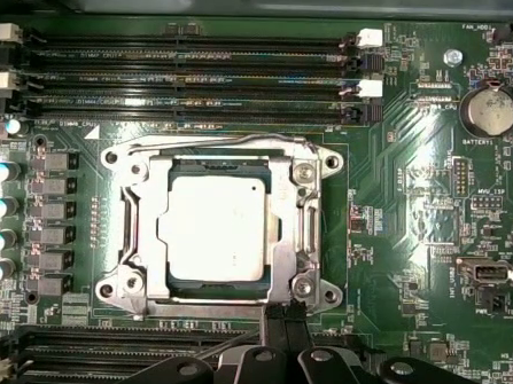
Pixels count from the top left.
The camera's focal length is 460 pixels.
[request] Can I get the width of the round silver coin battery? [centimetres] Round it. Say it as you would aloud.
[reply] two centimetres
[request] Estimate how far from the lens the thin silvery cpu cover is. [centimetres] Round it. Say it as you would aloud.
[reply] nineteen centimetres
[request] How far is the flat silver-grey cpu seen at x=216, y=228 away from the thin silvery cpu cover seen at x=301, y=228? [centimetres] Round it. Say it as you would aloud.
[reply] three centimetres
[request] How far away from the viewer does the flat silver-grey cpu sit? [centimetres] Round it. Say it as you would aloud.
[reply] eighteen centimetres
